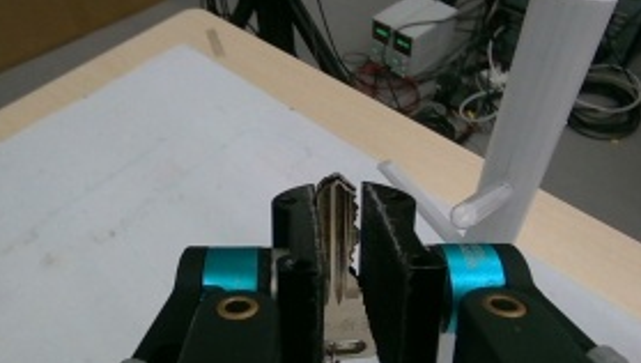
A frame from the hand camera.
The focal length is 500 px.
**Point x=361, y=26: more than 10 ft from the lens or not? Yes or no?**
No.

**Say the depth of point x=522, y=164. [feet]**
0.5 ft.

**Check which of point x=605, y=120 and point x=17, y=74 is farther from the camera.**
Point x=17, y=74.

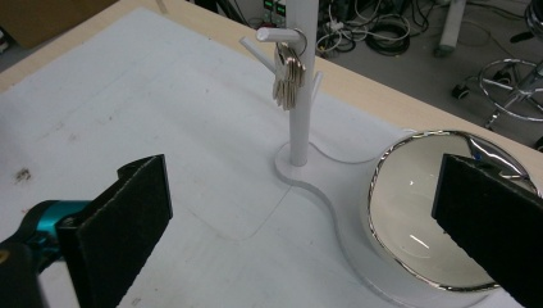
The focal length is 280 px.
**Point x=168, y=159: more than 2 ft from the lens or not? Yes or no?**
No.

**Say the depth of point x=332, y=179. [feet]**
1.0 ft.

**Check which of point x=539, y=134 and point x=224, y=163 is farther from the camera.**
Point x=539, y=134.

